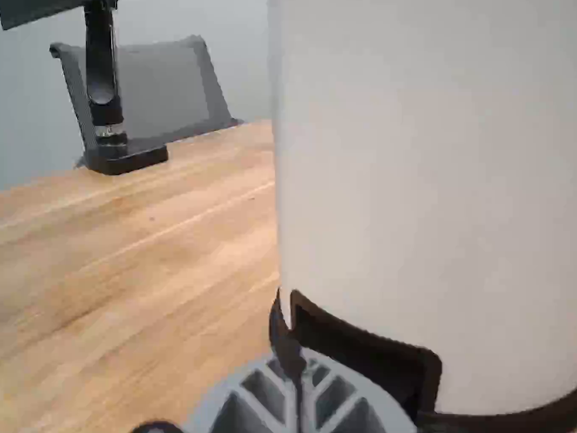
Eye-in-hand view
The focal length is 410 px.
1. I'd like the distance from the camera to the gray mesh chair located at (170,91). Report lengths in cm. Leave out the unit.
111.5
